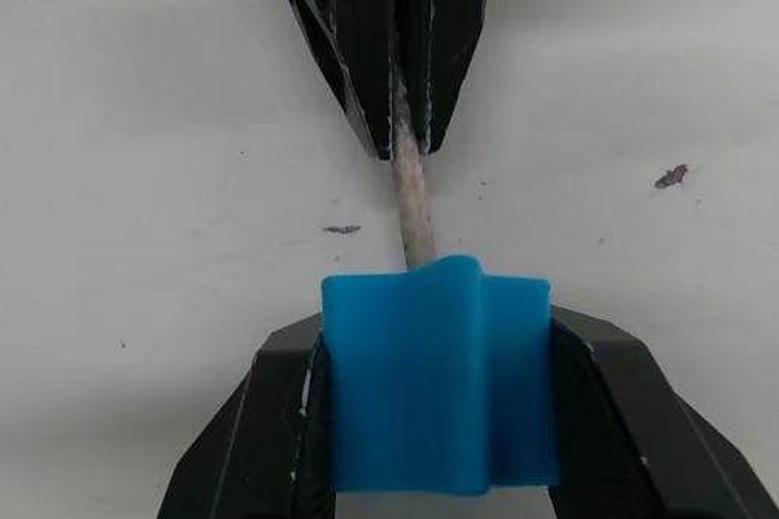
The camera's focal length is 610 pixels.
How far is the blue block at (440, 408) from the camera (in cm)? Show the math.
Physical span ≈ 2.8 cm
Edges: (434, 264), (444, 492)
Span in pixels = sqrt((444 - 434)^2 + (492 - 264)^2) = 228 px
Distance = focal length * physical span / span in pixels = 610 * 2.8 / 228 = 7.5 cm
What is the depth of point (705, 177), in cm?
10.9
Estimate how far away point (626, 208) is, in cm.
10.7
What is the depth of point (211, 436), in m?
0.067
